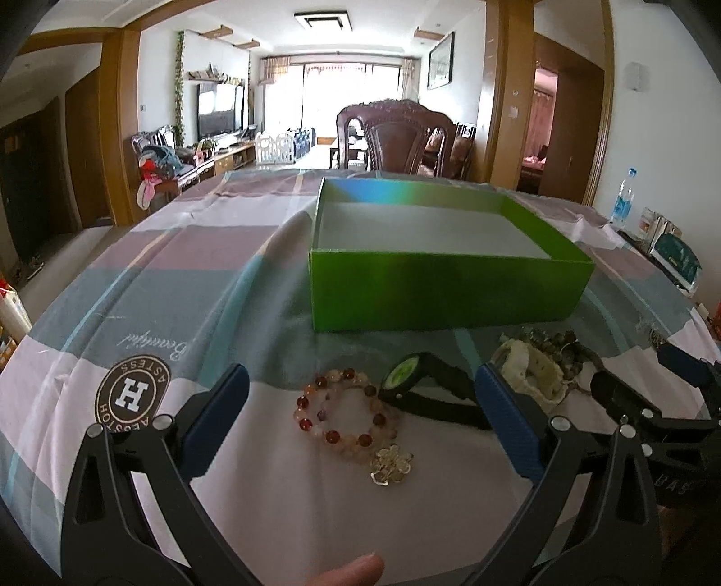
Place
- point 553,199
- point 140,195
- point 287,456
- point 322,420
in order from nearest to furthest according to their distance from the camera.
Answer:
1. point 287,456
2. point 322,420
3. point 553,199
4. point 140,195

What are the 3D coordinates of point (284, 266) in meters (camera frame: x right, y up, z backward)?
(-0.082, 0.021, -0.290)

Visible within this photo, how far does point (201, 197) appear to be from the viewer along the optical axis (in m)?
0.495

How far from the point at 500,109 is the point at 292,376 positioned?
2371 mm

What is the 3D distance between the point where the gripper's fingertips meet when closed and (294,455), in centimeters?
7.2

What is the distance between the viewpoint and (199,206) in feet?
1.473

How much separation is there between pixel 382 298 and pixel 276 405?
10.6 centimetres

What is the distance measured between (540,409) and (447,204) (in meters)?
0.345

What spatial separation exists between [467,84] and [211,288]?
3.277 meters

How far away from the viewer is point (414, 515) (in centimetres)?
10.7

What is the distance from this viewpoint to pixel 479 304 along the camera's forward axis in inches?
8.47

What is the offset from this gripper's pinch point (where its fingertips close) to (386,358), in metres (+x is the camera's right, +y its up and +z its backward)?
(0.019, -0.019, -0.069)

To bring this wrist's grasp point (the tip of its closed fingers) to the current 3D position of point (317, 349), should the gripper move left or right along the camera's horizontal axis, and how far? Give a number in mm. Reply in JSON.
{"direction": "left", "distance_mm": 32}

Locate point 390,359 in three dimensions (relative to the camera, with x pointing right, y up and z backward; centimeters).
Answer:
(2.2, -5.4, -20.0)

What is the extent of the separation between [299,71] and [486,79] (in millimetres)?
4101

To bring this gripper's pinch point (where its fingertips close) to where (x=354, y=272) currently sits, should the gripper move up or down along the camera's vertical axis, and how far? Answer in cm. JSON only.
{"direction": "up", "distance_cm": 4.4}

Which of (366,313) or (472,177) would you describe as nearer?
(366,313)

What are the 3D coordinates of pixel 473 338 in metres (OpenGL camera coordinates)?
(0.097, -0.045, -0.222)

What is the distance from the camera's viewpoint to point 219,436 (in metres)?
0.073

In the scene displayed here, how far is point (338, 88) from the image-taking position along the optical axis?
4.339 meters

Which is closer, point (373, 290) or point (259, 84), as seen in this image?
point (373, 290)

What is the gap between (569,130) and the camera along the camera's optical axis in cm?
201.9

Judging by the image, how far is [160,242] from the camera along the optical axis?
33.2 cm

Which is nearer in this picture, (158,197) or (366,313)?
(366,313)

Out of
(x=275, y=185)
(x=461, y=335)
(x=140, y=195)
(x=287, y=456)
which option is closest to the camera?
(x=287, y=456)

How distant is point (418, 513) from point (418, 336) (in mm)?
138

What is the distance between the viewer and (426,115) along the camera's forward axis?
0.868m
